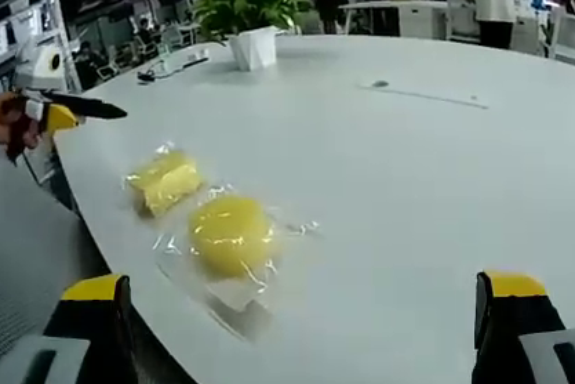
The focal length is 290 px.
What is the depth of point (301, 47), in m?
1.092
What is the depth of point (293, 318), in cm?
20.4
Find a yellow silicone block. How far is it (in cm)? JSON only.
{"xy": [229, 228], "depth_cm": 24.7}
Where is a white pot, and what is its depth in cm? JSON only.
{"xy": [254, 49], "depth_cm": 84.4}
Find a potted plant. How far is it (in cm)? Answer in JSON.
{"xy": [241, 11], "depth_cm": 74.5}
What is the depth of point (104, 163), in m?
0.491
